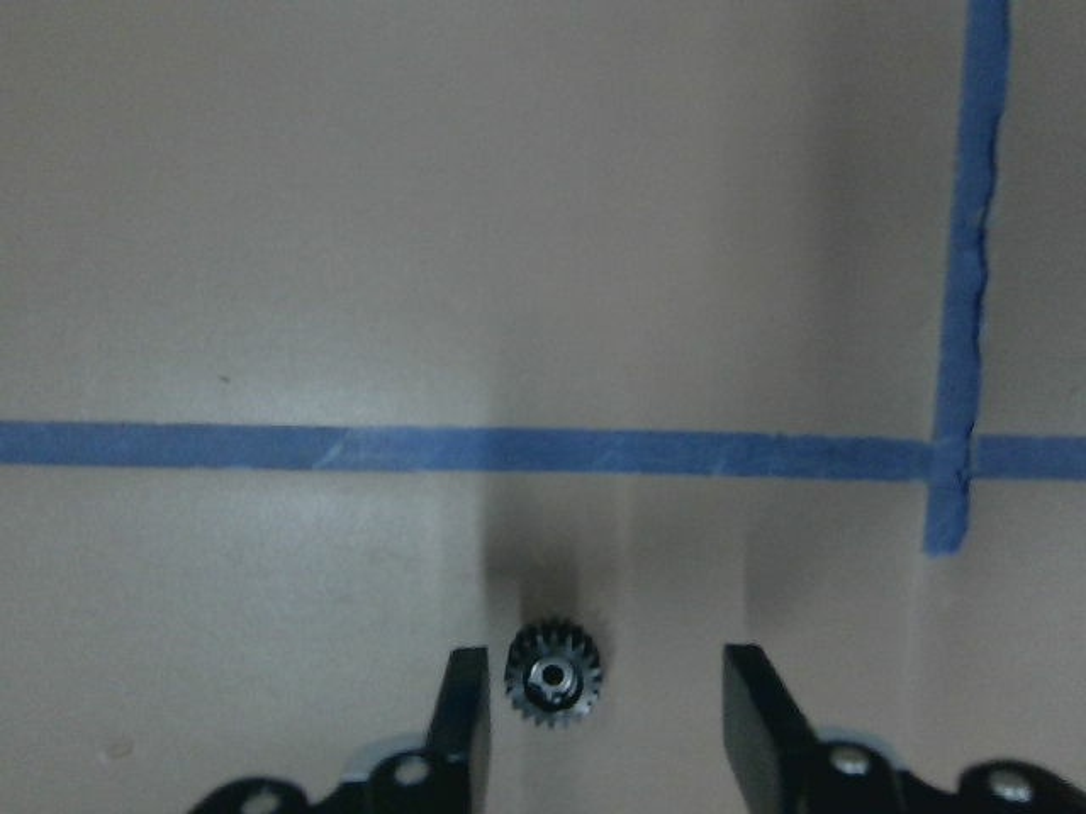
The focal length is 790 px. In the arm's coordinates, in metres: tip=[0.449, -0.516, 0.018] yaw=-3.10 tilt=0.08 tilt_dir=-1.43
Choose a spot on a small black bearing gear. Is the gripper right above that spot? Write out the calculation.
Small black bearing gear: pixel (552, 669)
Where the gripper would land: (599, 659)
Gap right in the image ≈ -0.010 m
Gap up in the image ≈ -0.002 m
Image right, in the arm's axes = (cos(yaw), sin(yaw)) = (cos(-3.10), sin(-3.10)) = (-0.999, -0.042)
Image up, in the arm's axes = (-sin(yaw), cos(yaw)) = (0.042, -0.999)
Move = gap right * image right + gap up * image up = -0.010 * (-0.999, -0.042) + (-0.002) * (0.042, -0.999) = (0.010, 0.002) m
Target = tip + move = (0.449, -0.516) + (0.010, 0.002) = (0.459, -0.514) m
Distance to move = sqrt(0.010^2 + 0.002^2) = 0.010 m
Lined up (within 0.02 m)? 0.010 < 0.02, so yes
